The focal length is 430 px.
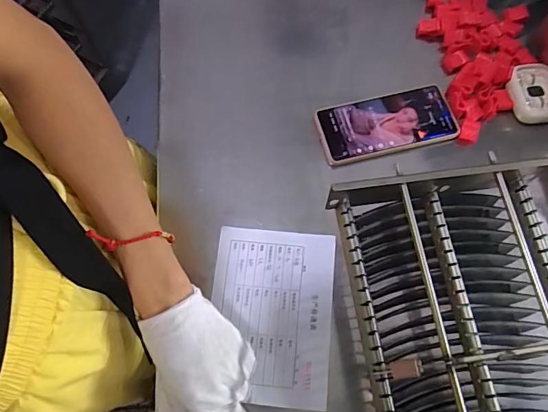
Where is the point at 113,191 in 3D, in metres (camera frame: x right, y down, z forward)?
(-0.124, -0.011, 0.333)

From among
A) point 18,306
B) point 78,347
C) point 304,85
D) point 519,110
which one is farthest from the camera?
point 304,85

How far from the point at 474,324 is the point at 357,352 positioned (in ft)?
0.50

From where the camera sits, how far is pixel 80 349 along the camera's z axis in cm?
34.3

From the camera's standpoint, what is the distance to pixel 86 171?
32.8 centimetres

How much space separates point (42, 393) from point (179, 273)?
0.13 meters

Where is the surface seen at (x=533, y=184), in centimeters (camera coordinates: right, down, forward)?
(31.0, -2.5, 51.1)

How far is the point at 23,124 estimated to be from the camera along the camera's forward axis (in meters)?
0.33

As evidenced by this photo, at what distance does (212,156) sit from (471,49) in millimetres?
920

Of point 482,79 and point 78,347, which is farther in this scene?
point 482,79

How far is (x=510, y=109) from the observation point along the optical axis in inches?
20.93

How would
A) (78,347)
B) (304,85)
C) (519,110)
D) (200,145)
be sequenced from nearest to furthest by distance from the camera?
(78,347) < (519,110) < (200,145) < (304,85)

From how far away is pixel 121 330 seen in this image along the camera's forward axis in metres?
0.39

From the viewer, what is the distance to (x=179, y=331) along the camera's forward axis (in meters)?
0.35

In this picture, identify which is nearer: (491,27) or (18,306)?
(18,306)

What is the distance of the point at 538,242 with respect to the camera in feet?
1.70

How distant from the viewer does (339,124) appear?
511mm

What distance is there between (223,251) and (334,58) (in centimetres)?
103.9

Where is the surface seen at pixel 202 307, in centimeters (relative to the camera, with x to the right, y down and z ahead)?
(-6.2, 8.8, 37.1)

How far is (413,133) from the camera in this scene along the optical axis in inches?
19.99

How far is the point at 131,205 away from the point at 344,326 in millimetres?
292

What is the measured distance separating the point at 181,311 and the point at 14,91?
0.21 meters

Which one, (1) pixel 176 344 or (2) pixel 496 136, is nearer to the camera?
(1) pixel 176 344
